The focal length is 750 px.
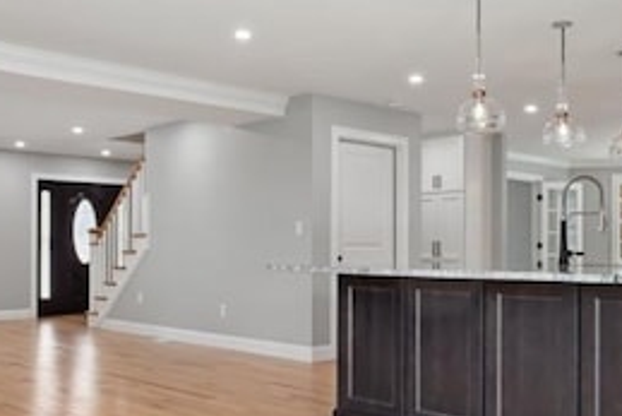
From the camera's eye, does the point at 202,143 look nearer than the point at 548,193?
Yes

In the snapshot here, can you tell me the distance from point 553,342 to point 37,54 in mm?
4503

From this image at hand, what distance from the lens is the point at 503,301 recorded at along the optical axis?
3.70 m

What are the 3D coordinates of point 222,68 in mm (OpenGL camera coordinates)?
(-754, 1163, -6544)

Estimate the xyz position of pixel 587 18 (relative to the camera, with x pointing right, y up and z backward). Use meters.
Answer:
(1.81, 1.22, -5.06)

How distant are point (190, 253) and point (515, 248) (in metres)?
5.60

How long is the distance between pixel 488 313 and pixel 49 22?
3.53 metres

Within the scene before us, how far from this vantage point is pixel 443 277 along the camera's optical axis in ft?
13.0

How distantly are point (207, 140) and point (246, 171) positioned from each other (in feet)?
2.70

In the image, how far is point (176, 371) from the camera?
6529mm

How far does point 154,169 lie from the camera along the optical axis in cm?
947

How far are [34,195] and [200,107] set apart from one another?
5578 mm

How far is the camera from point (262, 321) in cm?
775

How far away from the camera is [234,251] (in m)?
8.17

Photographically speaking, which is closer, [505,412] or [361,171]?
[505,412]

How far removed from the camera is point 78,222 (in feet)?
40.9

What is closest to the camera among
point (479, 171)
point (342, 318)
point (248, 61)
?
point (342, 318)

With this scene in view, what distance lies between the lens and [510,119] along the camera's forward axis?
29.4 feet

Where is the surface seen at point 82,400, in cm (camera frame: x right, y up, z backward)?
(-164, -139, -528)

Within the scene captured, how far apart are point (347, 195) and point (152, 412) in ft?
11.8

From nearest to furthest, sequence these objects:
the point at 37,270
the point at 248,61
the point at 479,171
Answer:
the point at 248,61
the point at 479,171
the point at 37,270

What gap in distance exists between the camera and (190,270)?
28.7ft

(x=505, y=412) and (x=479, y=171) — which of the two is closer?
(x=505, y=412)
